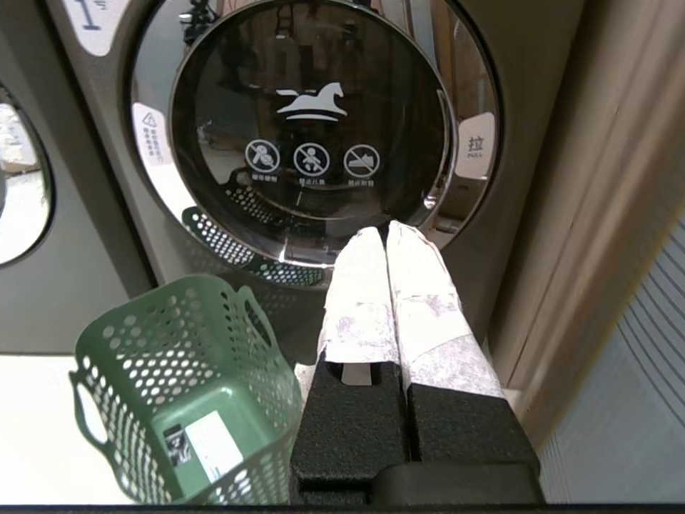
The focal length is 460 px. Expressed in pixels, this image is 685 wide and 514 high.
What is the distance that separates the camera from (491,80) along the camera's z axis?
1.950 feet

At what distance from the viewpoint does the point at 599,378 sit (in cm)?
38.5

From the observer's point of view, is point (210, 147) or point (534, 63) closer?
point (534, 63)

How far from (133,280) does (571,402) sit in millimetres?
840

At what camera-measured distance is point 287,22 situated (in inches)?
22.29

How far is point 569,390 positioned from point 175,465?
0.787 meters

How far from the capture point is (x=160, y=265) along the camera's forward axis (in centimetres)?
90.1

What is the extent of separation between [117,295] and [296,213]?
473 millimetres

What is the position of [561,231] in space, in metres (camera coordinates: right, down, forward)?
(0.349, -0.040, 0.736)

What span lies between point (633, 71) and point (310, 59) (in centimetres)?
39.4

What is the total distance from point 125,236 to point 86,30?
1.327ft

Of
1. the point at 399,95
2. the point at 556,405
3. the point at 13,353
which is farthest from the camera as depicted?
the point at 13,353

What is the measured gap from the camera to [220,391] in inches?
40.41

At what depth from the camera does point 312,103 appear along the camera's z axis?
2.098 ft

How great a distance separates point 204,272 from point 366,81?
1.561ft

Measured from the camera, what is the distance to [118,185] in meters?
0.822

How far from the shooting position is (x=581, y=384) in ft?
1.345

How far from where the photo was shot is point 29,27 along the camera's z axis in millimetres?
632

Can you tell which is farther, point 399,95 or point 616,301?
point 399,95

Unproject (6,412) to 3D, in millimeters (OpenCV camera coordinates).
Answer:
(-738, 342, 1010)

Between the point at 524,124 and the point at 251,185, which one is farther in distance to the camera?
the point at 251,185

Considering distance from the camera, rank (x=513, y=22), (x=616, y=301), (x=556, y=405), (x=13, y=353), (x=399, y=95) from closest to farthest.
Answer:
1. (x=616, y=301)
2. (x=556, y=405)
3. (x=513, y=22)
4. (x=399, y=95)
5. (x=13, y=353)

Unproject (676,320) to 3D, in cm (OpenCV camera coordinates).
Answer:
(21.9, 4.1, 30.0)
